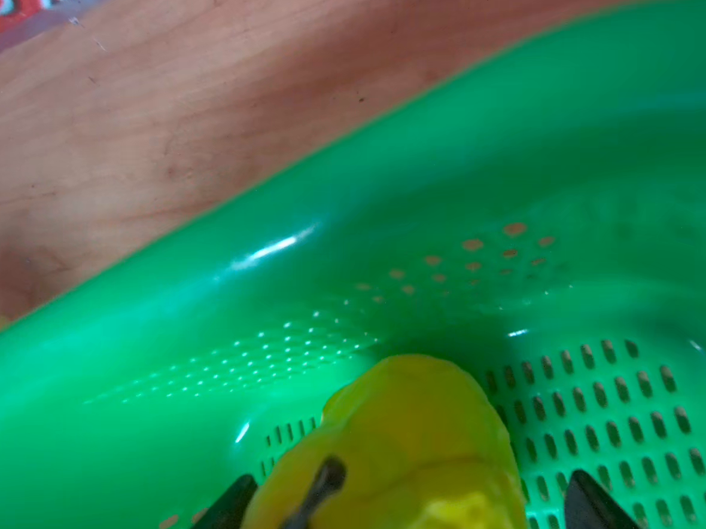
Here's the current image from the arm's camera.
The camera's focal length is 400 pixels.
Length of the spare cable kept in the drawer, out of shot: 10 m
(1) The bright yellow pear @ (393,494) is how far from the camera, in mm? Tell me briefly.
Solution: Maybe 85 mm.
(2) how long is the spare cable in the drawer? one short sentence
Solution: The spare cable is 10 m long.
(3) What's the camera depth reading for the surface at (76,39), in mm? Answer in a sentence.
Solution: I'd say 268 mm.
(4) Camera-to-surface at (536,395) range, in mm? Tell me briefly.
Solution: Roughly 127 mm from the viewpoint.
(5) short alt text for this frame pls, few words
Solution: Yellow object in green basket
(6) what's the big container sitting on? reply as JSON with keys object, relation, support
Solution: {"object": "container", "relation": "on", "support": "wooden surface"}
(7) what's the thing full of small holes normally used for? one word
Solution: Draining
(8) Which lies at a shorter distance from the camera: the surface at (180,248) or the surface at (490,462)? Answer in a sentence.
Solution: The surface at (180,248) sits closer.
